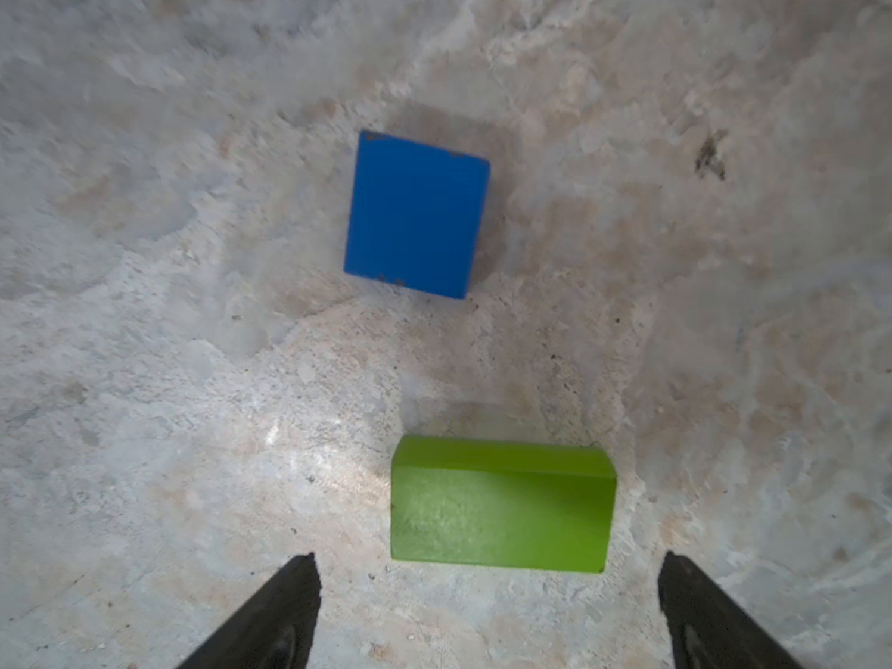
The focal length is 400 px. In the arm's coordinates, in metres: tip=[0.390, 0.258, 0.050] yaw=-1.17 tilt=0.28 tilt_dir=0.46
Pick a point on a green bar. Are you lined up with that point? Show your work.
Green bar: pixel (492, 503)
Spot straight below the gripper: (483, 531)
Error right in the image ≈ 0.002 m
Error up in the image ≈ 0.008 m
Image right, in the arm's axes = (cos(yaw), sin(yaw)) = (cos(-1.17), sin(-1.17)) = (0.390, -0.921)
Image up, in the arm's axes = (-sin(yaw), cos(yaw)) = (0.921, 0.390)
Move = error right · image right + error up · image up = 0.002 · (0.390, -0.921) + 0.008 · (0.921, 0.390) = (0.008, 0.001) m
New position = tip + move = (0.390, 0.258) + (0.008, 0.001) = (0.398, 0.259) m
Distance to move = √(0.008² + 0.001²) = 0.008 m
Lined up (within 0.02 m)? 0.008 < 0.02, so yes
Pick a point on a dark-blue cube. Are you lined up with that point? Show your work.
Dark-blue cube: pixel (420, 185)
Spot straight below the gripper: (483, 531)
Error right in the image ≈ -0.014 m
Error up in the image ≈ 0.084 m
Image right, in the arm's axes = (cos(yaw), sin(yaw)) = (cos(-1.17), sin(-1.17)) = (0.390, -0.921)
Image up, in the arm's axes = (-sin(yaw), cos(yaw)) = (0.921, 0.390)
Move = error right · image right + error up · image up = -0.014 · (0.390, -0.921) + 0.084 · (0.921, 0.390) = (0.072, 0.046) m
New position = tip + move = (0.390, 0.258) + (0.072, 0.046) = (0.462, 0.304) m
Distance to move = √(0.072² + 0.046²) = 0.085 m
Lined up (within 0.02 m)? 0.085 ≥ 0.02, so no
